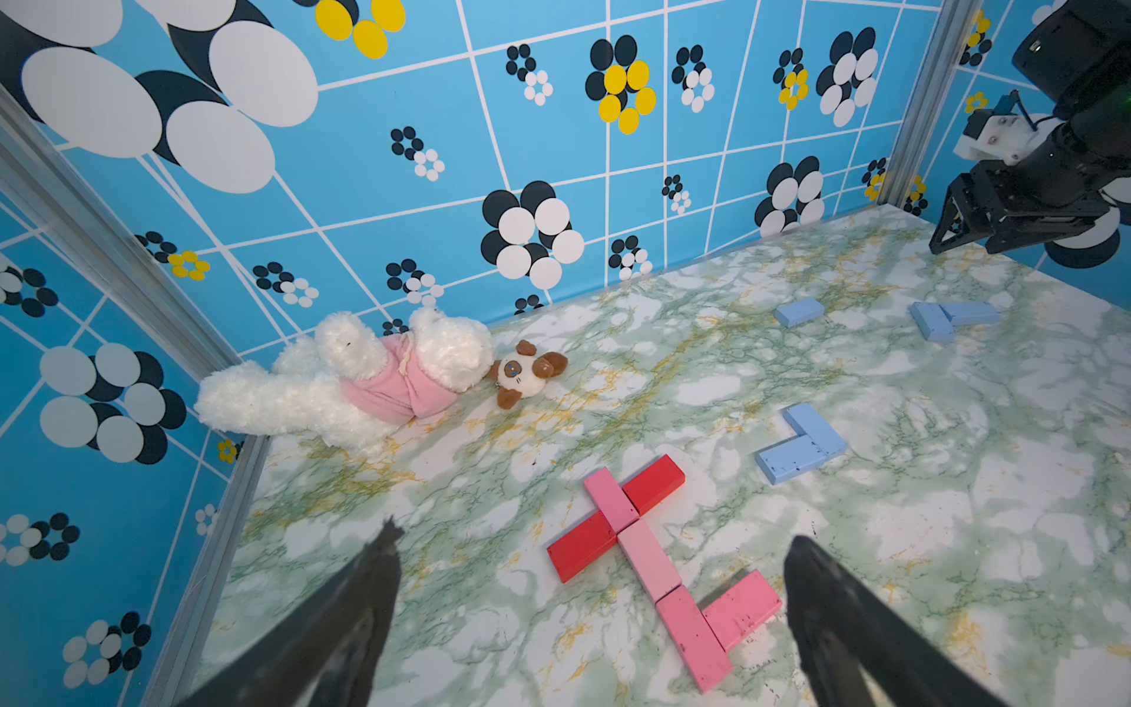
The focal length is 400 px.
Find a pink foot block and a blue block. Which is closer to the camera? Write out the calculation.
Pink foot block: at (748, 605), depth: about 32.3 cm
Blue block: at (795, 313), depth: about 56.7 cm
Depths: 32.3 < 56.7
Closer to the camera: pink foot block
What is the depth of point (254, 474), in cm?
47.8
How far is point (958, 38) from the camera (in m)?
0.657
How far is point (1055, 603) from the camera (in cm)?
31.1
